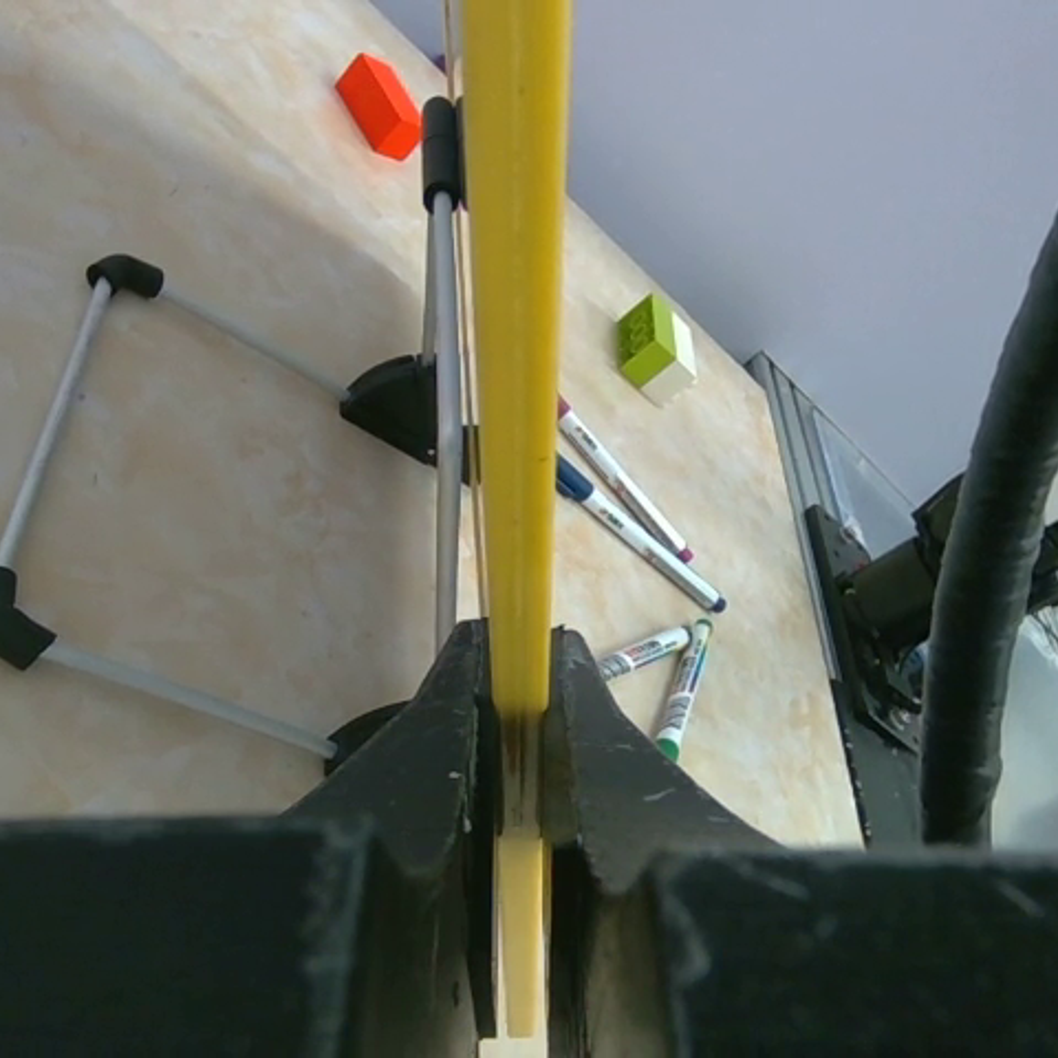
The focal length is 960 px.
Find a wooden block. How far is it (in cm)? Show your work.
Position in the image: (375, 98)
Opposite edges: (353, 61), (410, 152)
Span in the image = √((410 − 353)² + (152 − 61)²) = 107 px
Physical span ≈ 5.7 cm
Distance = focal length × physical span / span in the image = 960 × 5.7 / 107 = 51.1 cm
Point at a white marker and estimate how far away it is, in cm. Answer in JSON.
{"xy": [686, 677], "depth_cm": 42.6}
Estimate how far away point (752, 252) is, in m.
0.805
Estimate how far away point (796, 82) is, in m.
0.715
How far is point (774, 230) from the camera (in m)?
0.791
